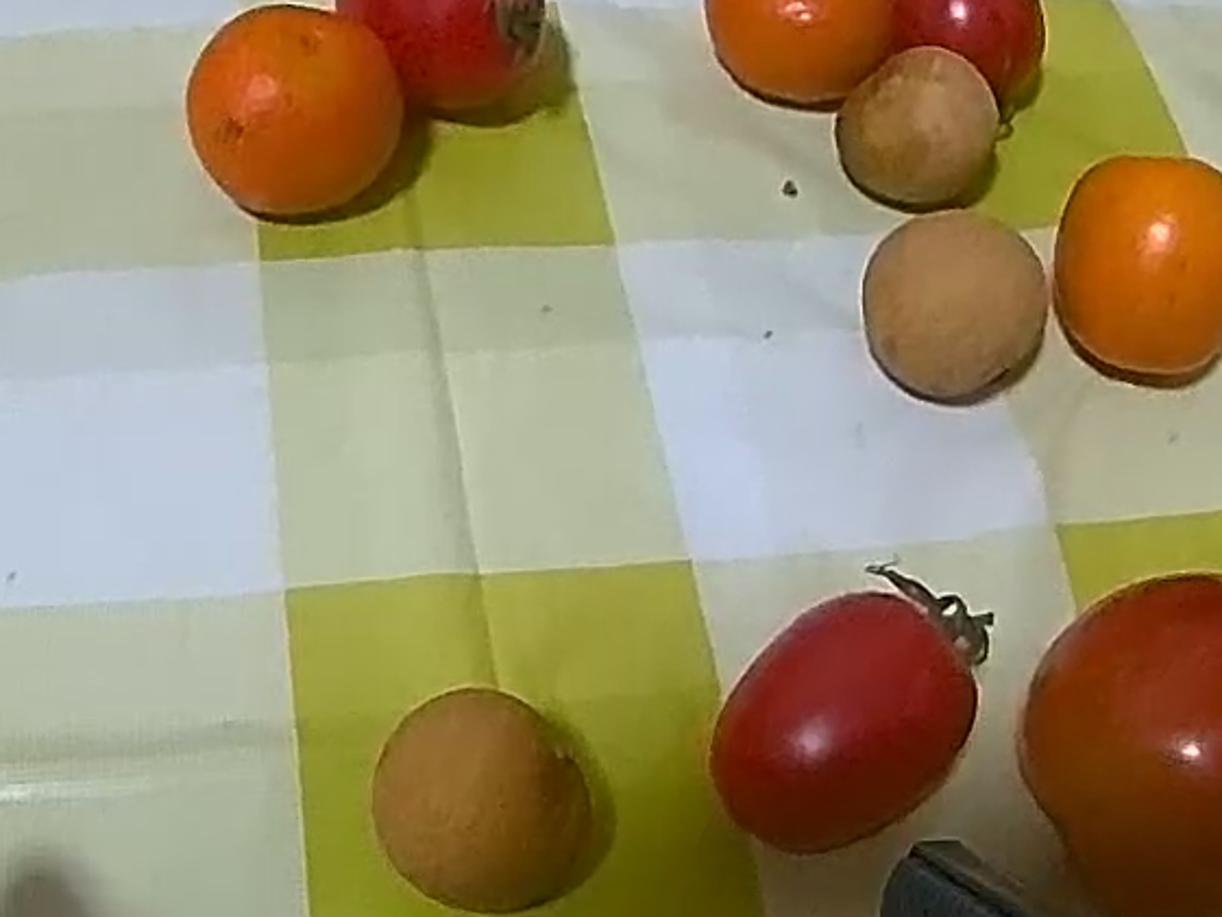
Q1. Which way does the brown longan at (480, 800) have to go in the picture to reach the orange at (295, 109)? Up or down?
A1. up

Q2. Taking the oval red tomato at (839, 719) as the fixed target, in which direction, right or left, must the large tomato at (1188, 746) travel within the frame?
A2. left

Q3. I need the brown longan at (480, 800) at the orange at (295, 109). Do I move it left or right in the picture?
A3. left

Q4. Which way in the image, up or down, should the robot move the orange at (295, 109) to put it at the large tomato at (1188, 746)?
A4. down

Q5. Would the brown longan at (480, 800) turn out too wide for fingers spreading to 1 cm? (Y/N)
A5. Y.

